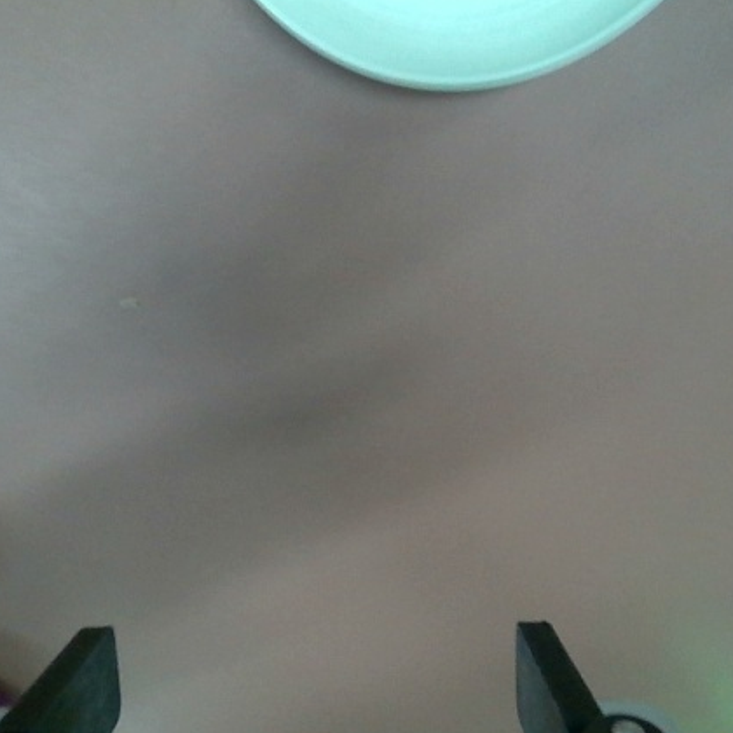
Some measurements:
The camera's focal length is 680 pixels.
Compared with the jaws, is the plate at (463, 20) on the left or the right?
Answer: right
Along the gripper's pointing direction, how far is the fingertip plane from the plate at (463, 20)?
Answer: 13.8 cm
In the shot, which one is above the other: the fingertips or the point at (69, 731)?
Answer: the fingertips
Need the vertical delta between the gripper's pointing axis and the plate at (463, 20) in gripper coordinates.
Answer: up: 19.8 cm
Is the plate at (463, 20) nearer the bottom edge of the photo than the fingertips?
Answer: no
